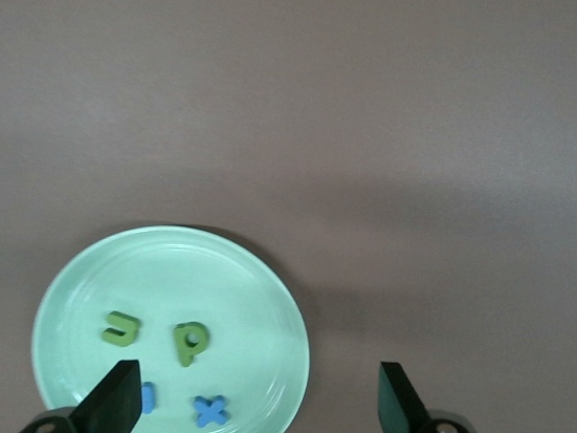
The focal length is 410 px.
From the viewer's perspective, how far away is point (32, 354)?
0.28m

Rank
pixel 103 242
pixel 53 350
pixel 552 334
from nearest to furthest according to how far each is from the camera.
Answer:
pixel 103 242 → pixel 53 350 → pixel 552 334

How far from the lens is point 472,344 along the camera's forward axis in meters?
0.33

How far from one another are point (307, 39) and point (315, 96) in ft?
0.13

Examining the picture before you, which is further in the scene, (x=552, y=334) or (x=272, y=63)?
(x=552, y=334)

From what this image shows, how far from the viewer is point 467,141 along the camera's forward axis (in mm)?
304

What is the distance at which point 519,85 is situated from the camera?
0.985 feet

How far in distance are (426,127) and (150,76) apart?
20.2 centimetres

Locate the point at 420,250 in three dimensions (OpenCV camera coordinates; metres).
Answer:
(0.102, 0.026, 0.313)

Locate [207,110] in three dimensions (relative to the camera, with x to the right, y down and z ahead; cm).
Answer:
(-5.8, -7.6, 29.3)

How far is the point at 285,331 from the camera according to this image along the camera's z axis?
1.003 feet

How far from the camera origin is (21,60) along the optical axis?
0.28 metres

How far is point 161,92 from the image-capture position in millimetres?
290

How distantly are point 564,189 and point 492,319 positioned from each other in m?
0.12

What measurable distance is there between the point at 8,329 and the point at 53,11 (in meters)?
0.24

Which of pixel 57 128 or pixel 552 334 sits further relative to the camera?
pixel 552 334

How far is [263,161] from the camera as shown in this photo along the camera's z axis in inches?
11.78

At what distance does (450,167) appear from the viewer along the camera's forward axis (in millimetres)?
306

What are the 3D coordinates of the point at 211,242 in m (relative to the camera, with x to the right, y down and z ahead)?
(-0.055, 0.019, 0.287)

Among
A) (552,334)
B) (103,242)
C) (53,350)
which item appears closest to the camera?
(103,242)

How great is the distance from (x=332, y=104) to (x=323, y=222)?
0.284 ft

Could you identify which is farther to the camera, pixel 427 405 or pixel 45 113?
pixel 427 405

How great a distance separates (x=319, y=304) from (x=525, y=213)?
6.83 inches
